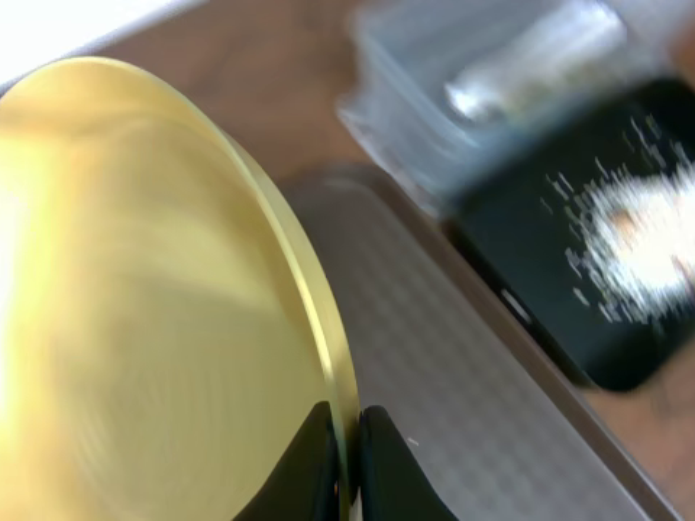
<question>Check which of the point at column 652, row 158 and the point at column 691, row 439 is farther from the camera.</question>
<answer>point at column 652, row 158</answer>
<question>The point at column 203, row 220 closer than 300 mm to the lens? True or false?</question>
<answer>True</answer>
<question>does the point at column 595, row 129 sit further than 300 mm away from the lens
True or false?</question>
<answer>True</answer>
